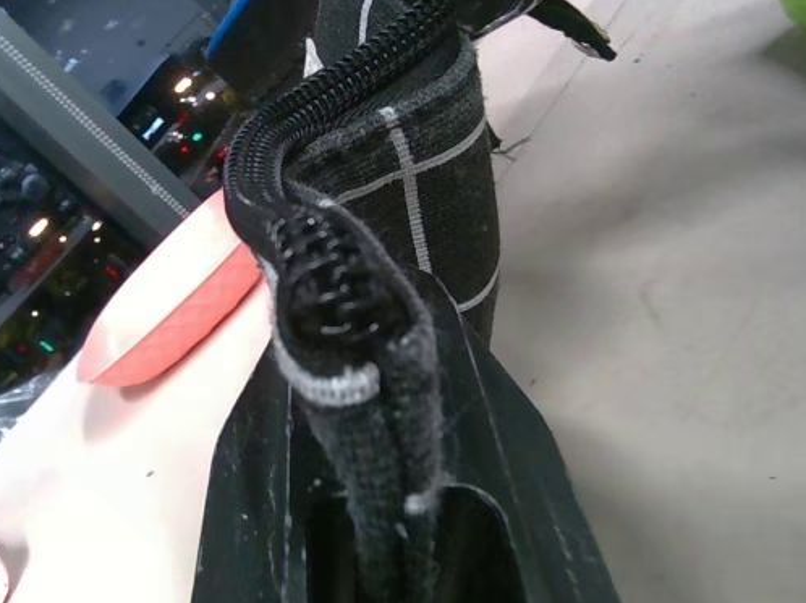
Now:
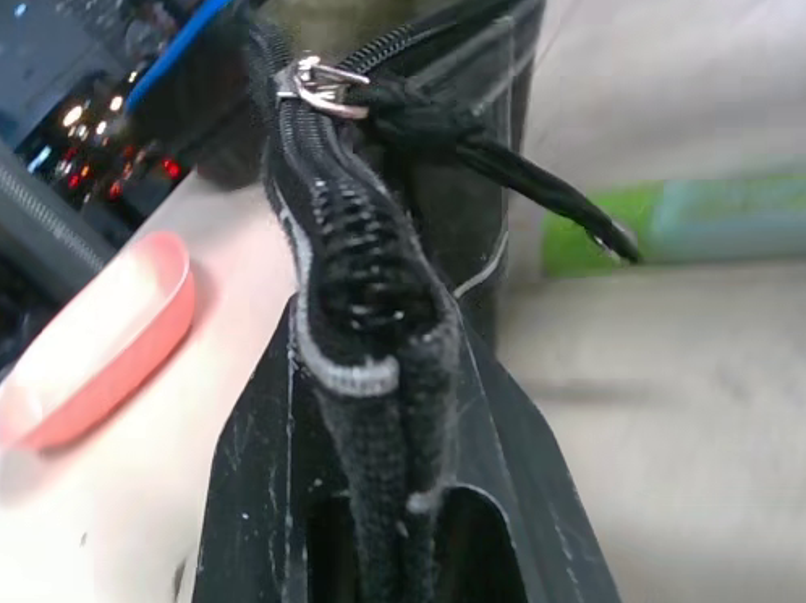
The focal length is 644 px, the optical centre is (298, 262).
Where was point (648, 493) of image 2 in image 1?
[725, 437]
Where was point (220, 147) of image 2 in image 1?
hidden
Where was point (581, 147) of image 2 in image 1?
[685, 56]
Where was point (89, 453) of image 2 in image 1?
[162, 394]
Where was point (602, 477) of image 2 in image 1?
[671, 418]
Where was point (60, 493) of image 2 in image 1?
[134, 431]
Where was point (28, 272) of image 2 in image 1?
[131, 231]
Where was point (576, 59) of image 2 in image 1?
out of view
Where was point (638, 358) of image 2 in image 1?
[729, 283]
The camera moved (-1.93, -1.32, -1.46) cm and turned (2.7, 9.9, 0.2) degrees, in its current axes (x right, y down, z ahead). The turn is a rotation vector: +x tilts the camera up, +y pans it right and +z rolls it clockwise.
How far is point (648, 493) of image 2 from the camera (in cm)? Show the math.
Same point in image 1: (725, 437)
Lens distortion: small
Corrected for the turn = (725, 437) rotated by (-2.7, -9.9, -0.2) degrees = (585, 451)
Parallax in x = 585 - 648 = -63 px
Pixels from centre = 585 - 298 = 287 px
Depth = (focal length × move right - pixels from centre × move ahead) / parallax = (644 × (-1.93) - 287 × (-1.46)) / (-63) = (-1242.92 - (-419.02)) / (-63) = -823.9 / (-63) = 13.1 cm
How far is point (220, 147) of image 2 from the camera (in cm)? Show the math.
Same point in image 1: hidden, so can't triangulate
Depth ≈ 45.5 cm
